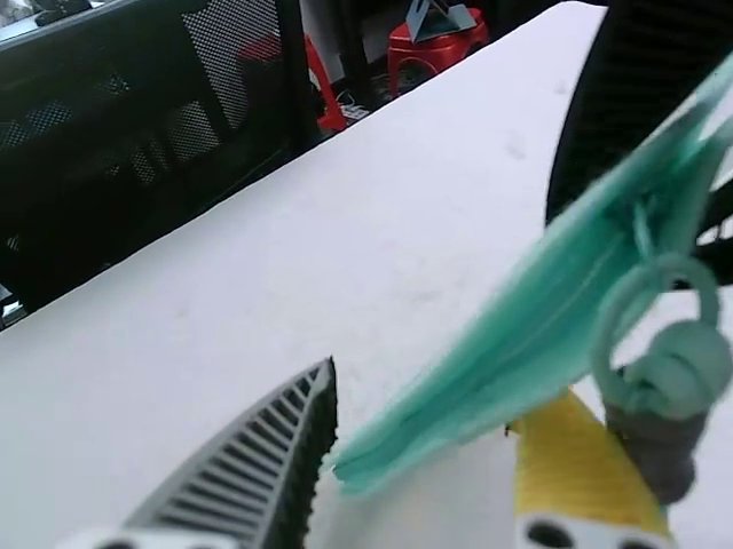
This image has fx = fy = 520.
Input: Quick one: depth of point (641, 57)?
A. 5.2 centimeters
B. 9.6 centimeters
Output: B.
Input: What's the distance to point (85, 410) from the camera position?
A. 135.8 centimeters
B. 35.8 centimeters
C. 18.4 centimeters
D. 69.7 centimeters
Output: B.
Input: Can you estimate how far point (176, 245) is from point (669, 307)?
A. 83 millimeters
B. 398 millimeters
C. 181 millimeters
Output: B.
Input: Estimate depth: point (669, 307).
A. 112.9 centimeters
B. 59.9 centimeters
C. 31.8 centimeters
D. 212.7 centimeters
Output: C.
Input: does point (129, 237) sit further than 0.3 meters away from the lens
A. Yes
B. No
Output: A.
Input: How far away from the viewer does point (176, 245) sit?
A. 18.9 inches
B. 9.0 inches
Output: A.
